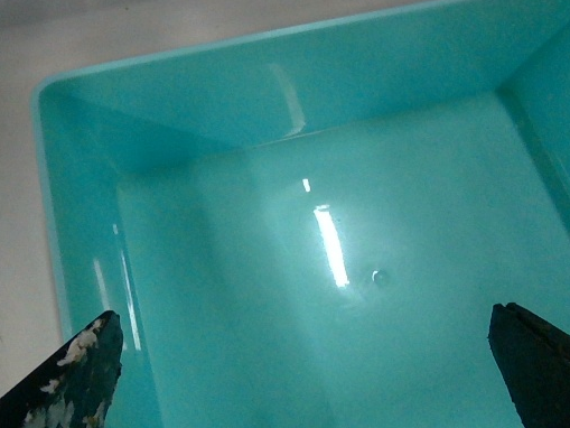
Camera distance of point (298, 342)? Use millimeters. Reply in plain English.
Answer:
Maybe 261 mm.
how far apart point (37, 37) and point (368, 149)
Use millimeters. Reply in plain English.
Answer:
Best guess: 259 mm.
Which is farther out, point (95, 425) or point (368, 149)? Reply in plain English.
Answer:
It's point (368, 149).
